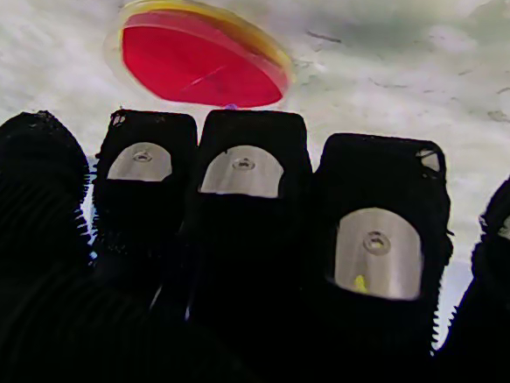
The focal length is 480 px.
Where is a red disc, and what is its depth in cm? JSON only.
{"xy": [195, 68], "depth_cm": 21.0}
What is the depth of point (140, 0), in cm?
19.5
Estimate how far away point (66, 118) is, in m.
0.37
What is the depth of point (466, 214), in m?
0.31
